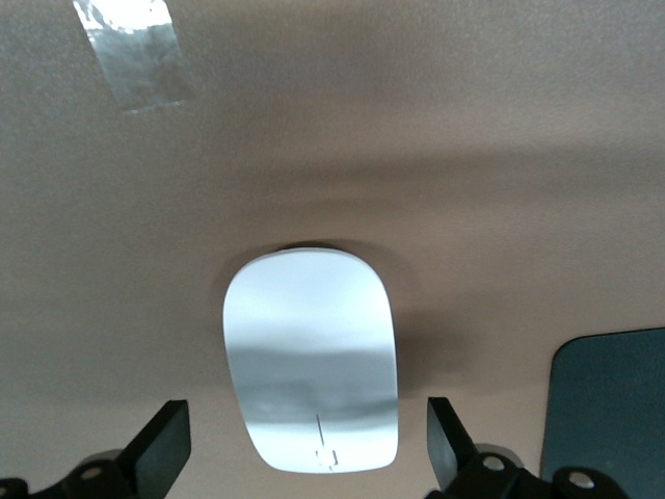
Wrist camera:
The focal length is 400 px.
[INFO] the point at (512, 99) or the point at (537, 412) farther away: The point at (537, 412).
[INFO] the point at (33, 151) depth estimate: 0.13 meters.
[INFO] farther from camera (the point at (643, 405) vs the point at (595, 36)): The point at (643, 405).
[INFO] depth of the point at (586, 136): 0.12 meters.
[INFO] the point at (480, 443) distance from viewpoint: 0.19 meters.
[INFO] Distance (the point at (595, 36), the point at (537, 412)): 0.15 meters.
